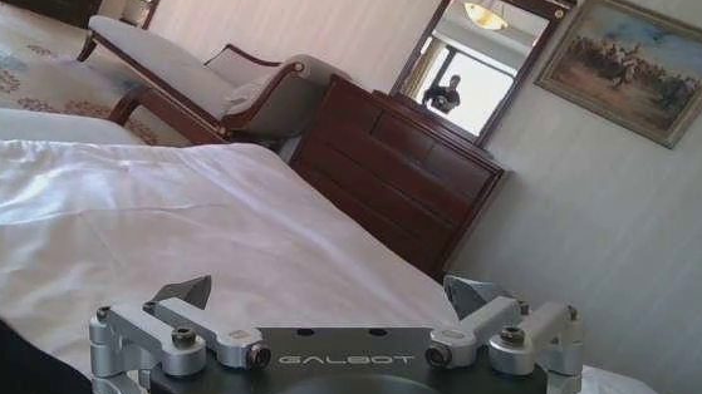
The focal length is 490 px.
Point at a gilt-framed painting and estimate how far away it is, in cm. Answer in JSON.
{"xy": [631, 63], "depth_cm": 274.8}
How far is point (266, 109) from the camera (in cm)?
309.2
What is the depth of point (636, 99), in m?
2.741
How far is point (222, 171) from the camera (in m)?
1.260
